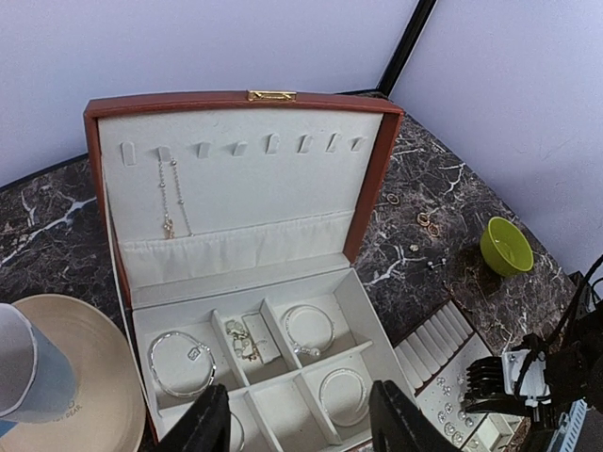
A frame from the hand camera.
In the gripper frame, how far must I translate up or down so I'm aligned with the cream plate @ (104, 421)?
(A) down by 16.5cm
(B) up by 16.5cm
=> (A) down by 16.5cm
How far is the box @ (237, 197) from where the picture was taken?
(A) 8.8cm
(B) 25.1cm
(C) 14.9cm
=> (B) 25.1cm
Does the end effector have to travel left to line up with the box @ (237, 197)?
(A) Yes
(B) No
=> (A) Yes
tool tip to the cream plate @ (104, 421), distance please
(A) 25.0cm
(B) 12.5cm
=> (A) 25.0cm
